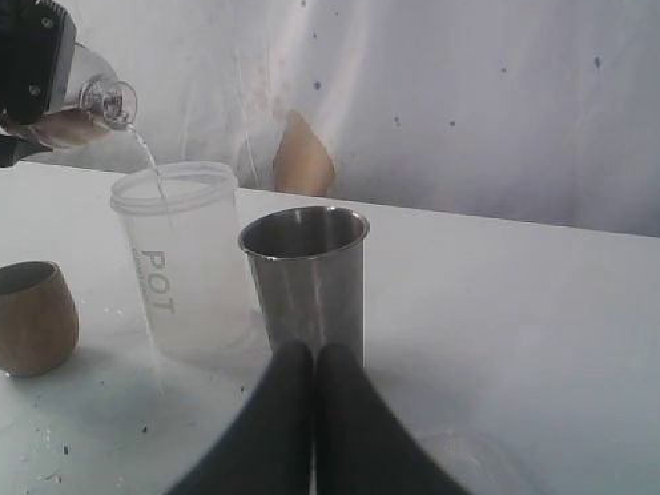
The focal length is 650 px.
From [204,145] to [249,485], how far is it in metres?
0.991

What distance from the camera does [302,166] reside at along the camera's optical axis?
37.55 inches

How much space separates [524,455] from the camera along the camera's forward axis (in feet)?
1.329

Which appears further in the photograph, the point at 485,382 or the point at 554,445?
the point at 485,382

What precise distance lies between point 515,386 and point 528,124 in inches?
16.25

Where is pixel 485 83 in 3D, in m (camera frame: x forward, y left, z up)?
(0.791, -0.185, 0.197)

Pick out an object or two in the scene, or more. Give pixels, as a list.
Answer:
- tilted clear cup (100, 99)

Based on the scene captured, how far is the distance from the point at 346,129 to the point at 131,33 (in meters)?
0.394

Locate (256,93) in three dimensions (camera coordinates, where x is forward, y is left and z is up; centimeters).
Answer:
(94.5, 10.7, 22.4)

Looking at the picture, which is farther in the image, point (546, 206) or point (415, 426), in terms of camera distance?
point (546, 206)

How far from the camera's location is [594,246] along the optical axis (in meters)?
0.674

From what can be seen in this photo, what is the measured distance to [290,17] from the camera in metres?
0.876

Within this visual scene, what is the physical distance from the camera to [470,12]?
768 mm

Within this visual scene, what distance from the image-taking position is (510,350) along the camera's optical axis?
0.510 metres

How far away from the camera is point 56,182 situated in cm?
109.3

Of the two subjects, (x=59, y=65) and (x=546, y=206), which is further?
(x=546, y=206)

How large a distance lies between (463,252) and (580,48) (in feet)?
0.866

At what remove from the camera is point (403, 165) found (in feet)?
2.884
